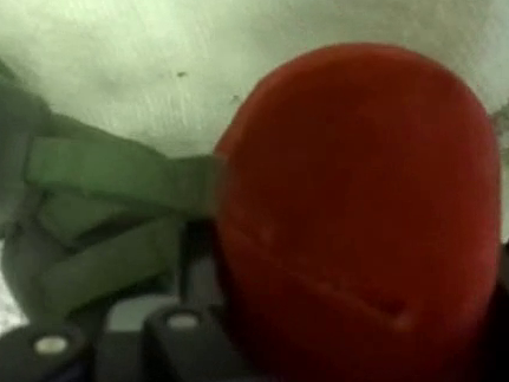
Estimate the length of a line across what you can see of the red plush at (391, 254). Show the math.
Physical size ~ 4.7 cm
Endpoints: (219, 252), (497, 256)
Size in the image = sqrt((497 - 219)**2 + (256 - 252)**2) = 278 px
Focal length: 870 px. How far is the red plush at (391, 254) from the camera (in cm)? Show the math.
Distance = focal length * physical size / size in the image = 870 * 4.7 / 278 = 14.7 cm
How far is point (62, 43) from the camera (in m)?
0.240
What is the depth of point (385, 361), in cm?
14.2
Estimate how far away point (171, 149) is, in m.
0.235
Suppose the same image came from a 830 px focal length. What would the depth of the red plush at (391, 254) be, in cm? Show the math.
Distance = focal length * physical size / size in the image = 830 * 4.7 / 278 = 14.0 cm
